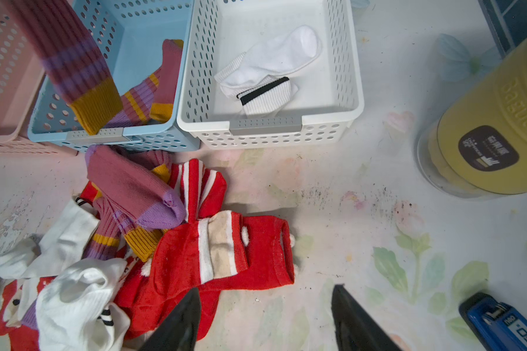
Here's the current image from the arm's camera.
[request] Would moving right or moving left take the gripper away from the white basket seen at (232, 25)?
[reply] right
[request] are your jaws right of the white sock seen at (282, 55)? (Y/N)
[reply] N
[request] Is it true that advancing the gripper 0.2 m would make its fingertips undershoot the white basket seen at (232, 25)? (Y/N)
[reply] Y
